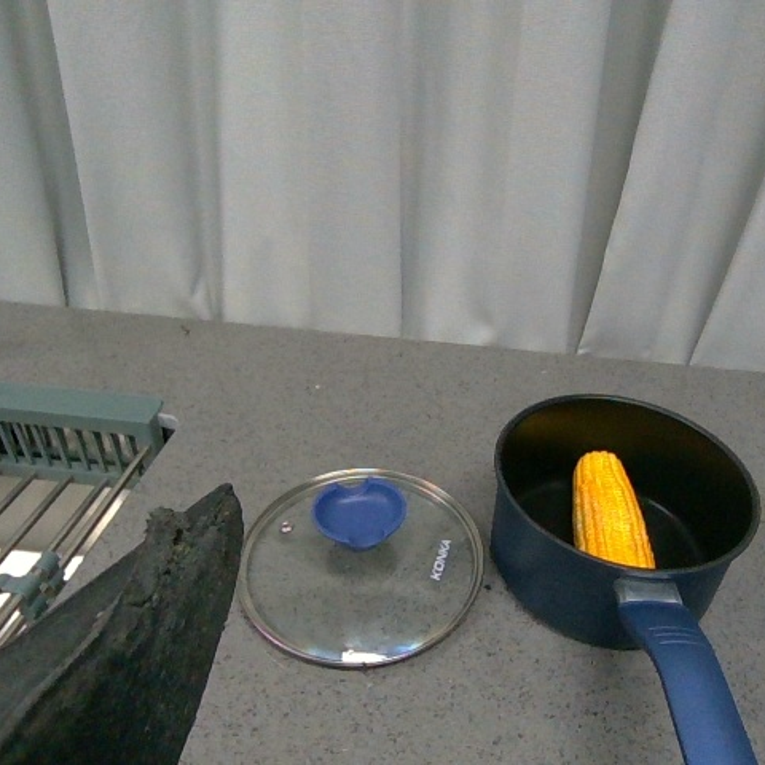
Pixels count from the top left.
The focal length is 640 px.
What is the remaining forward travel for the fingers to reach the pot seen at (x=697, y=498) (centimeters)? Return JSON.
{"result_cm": 29.0}
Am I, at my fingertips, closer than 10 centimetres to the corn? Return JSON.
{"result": false}
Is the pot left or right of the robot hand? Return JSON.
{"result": "right"}
